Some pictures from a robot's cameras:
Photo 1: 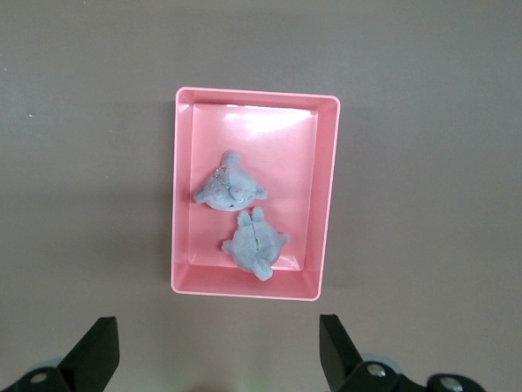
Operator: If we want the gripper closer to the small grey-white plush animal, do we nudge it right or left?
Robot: right
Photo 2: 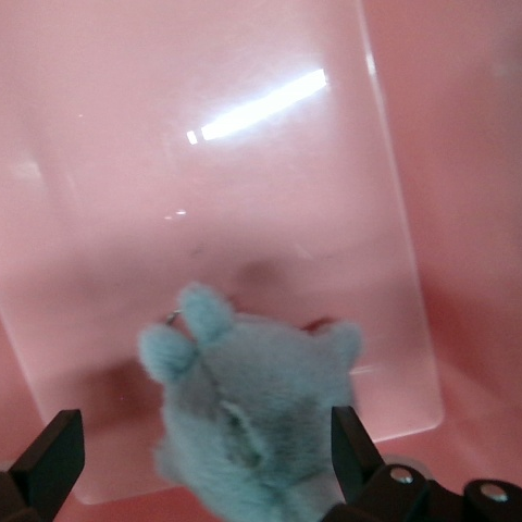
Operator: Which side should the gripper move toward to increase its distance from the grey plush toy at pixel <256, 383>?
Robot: left
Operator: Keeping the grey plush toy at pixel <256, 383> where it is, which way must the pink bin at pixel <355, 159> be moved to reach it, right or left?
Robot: left
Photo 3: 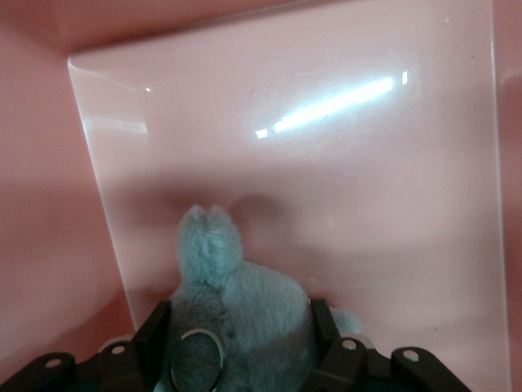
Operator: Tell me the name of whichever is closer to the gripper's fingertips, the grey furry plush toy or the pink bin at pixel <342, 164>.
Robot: the grey furry plush toy
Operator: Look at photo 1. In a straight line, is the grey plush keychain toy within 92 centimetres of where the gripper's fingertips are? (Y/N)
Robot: Y
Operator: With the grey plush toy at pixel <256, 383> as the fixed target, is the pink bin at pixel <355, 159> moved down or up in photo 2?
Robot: down
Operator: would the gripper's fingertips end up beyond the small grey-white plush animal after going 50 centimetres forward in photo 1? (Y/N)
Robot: Y
